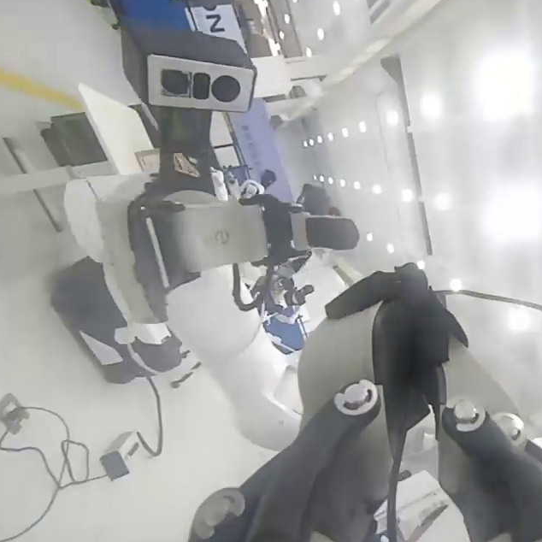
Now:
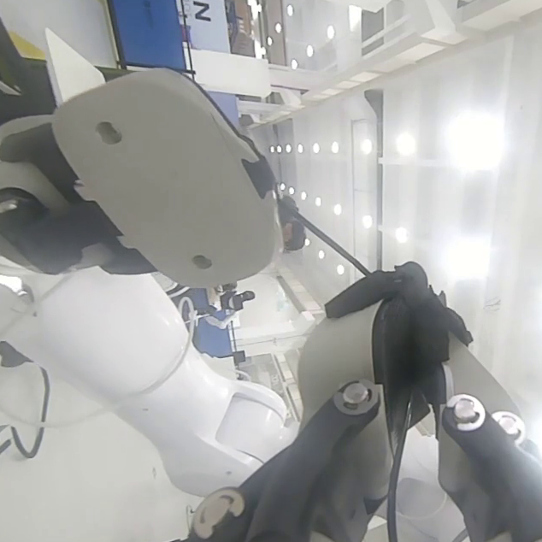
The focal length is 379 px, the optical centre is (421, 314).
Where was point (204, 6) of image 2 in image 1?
[216, 17]
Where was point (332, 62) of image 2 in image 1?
[344, 39]
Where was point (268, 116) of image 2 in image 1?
[295, 112]
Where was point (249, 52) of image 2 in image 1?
[265, 52]
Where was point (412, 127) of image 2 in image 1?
[435, 86]
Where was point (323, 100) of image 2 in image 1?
[342, 81]
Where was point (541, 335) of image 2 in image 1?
out of view
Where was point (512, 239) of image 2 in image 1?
out of view
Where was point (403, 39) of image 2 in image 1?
out of view
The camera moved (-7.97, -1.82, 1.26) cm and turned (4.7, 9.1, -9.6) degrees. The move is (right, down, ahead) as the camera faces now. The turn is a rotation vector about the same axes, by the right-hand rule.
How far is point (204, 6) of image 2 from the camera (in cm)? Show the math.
In image 1: (216, 17)
Lens distortion: small
Without the rotation = (216, 17) rotated by (-4.7, -9.1, 9.6) degrees = (201, 5)
Disparity in x = 201 − 204 = -3 px, too small to triangulate
Estimated depth ≈ 511.6 cm
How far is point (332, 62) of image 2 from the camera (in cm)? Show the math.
In image 1: (344, 39)
Lens distortion: small
Without the rotation = (344, 39) rotated by (-4.7, -9.1, 9.6) degrees = (330, 62)
Disparity in x = 330 − 332 = -2 px, too small to triangulate
Estimated depth ≈ 639.2 cm
